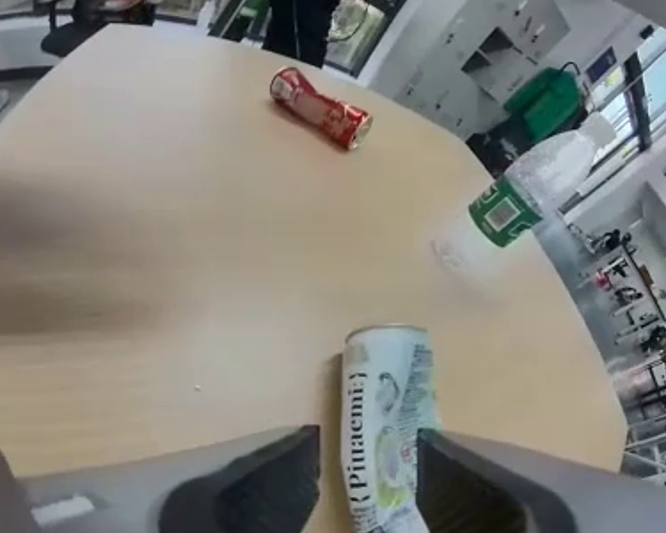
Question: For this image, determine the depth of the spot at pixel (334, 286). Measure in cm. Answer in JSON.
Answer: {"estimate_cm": 19.1}

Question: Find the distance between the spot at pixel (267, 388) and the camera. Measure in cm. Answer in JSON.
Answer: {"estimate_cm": 12.9}

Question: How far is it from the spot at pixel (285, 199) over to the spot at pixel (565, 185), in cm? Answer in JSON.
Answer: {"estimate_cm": 25.8}

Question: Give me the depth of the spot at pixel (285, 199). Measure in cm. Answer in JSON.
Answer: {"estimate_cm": 22.5}

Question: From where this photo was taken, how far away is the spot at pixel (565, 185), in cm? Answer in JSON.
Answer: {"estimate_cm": 19.6}

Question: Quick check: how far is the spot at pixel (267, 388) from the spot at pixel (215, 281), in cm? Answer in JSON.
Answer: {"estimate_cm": 7.0}

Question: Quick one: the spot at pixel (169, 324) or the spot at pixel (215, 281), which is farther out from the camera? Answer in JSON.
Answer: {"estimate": "spot at pixel (215, 281)"}

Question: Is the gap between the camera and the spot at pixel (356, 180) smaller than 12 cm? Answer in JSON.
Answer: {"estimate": false}

